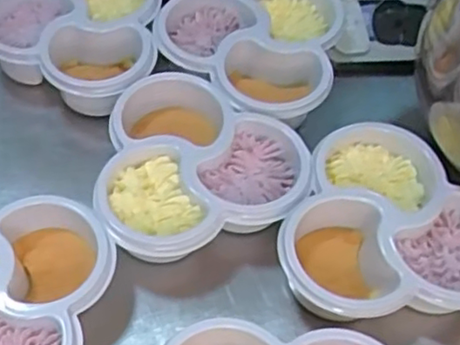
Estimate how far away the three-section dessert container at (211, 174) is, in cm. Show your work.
Opposite edges: (94, 185), (311, 185)
Real size ~ 15.0 cm
Apparent size = 311 - 94 = 217 px
Focal length ~ 640 px
Distance from the camera = focal length * real size / apparent size = 640 * 15.0 / 217 = 44.2 cm
